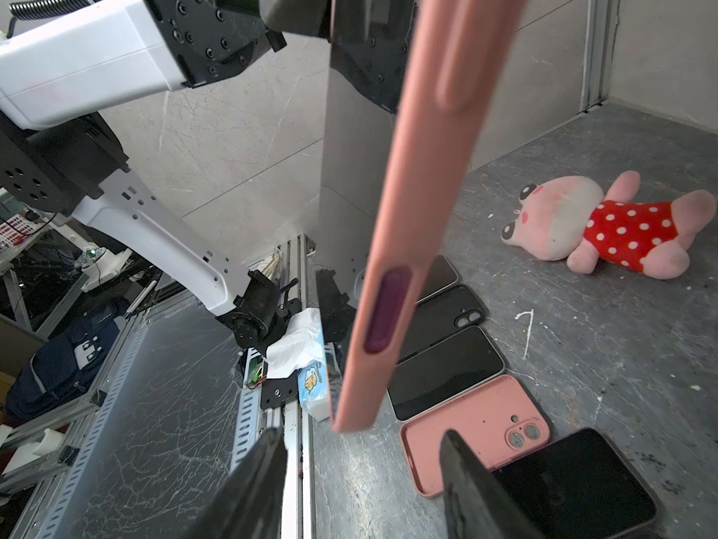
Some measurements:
the pink plush toy at column 575, row 223 side relative to gripper (left/right): Right
finger-to-pink phone case at column 479, row 414 gap: 11.8 inches
forward distance from the gripper tips along the gripper's axis to the pink plush toy at column 575, row 223: 12.1 inches
